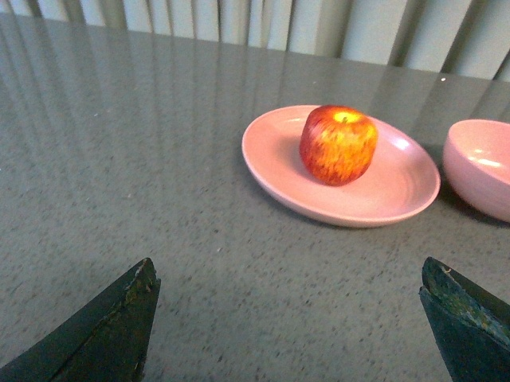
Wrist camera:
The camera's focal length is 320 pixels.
In an image editor, if I drag the apple at [339, 145] horizontally until it overlaps the gripper, which direction, left or right, do I drag? left
Which half of the photo would you search to find the bowl at [480, 167], left or right? right
